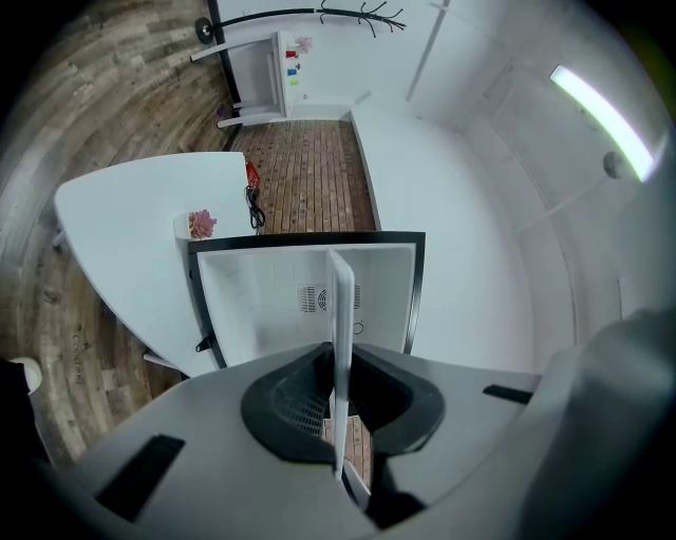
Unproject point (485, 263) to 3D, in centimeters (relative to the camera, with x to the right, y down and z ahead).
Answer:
(120.8, -3.5, 102.1)

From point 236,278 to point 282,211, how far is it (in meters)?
0.85

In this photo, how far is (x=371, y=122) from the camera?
1.36 meters

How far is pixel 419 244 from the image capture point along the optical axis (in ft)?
0.93

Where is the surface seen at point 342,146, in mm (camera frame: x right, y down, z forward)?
(60, -1241, 1392)

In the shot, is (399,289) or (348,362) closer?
(348,362)

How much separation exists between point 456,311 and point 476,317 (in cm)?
21.3

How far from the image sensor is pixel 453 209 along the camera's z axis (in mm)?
1122

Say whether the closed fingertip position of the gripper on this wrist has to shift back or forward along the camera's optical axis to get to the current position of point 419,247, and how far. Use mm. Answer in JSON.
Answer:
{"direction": "forward", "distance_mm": 173}

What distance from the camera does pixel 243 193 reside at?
50.3cm

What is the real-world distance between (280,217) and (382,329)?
986 mm

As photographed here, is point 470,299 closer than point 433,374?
No

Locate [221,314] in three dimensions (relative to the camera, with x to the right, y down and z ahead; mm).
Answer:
(-249, 103, 293)

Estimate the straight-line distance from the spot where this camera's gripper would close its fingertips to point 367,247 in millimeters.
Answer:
189

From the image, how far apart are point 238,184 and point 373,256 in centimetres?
51.4

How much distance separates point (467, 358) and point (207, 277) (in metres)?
1.40

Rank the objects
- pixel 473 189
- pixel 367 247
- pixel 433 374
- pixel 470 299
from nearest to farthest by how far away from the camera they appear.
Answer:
1. pixel 433 374
2. pixel 367 247
3. pixel 470 299
4. pixel 473 189

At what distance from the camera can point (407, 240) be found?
0.911ft

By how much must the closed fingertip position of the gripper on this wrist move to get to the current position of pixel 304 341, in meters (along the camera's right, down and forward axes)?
(-0.121, 0.206, 0.413)

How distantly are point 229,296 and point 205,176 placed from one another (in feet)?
0.99

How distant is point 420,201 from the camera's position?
109.4 cm

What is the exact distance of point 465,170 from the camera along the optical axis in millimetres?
1329

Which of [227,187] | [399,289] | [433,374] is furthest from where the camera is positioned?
[227,187]

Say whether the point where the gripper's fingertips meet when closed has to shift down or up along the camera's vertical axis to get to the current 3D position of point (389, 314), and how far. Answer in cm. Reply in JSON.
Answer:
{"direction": "down", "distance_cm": 6.6}

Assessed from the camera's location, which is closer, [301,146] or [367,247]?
[367,247]

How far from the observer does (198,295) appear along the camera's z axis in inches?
10.10

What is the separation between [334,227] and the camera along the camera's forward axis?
1106 mm
